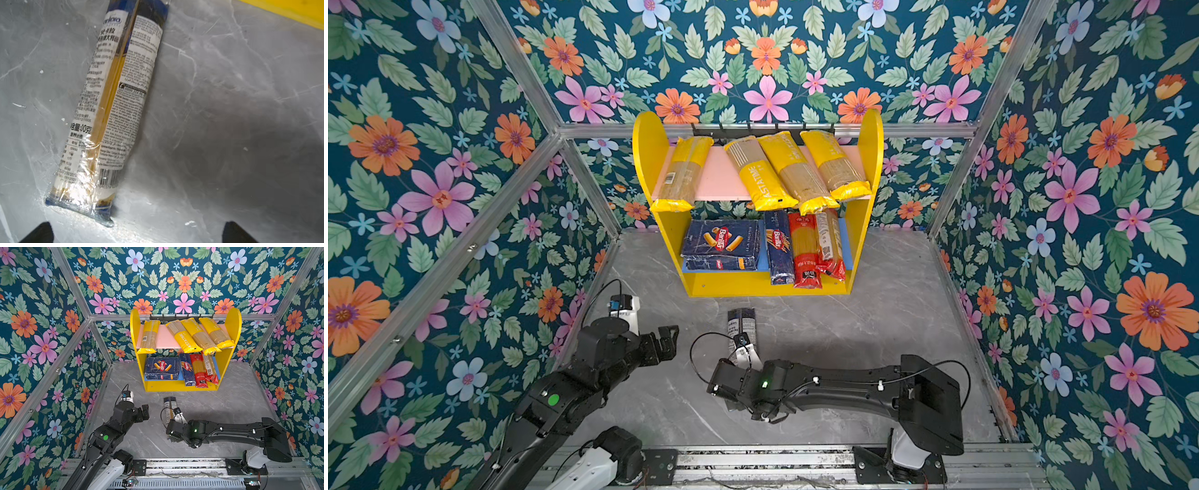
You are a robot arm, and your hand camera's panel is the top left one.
Prompt: Looking at the image, is the navy bag at pixel (110,89) situated on the gripper's left or right?
Response: Pretty sure it's left.

Prompt: if the hand moves 5cm straight ahead, does it still fall short of the navy bag at pixel (110,89)
Response: Yes.

